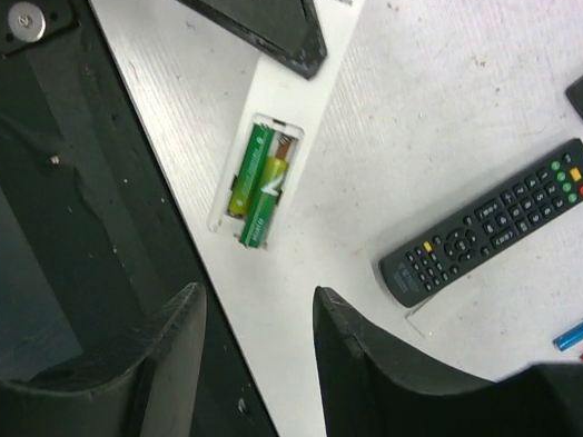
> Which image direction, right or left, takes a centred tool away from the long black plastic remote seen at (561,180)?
Left
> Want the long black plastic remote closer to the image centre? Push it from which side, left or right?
Right
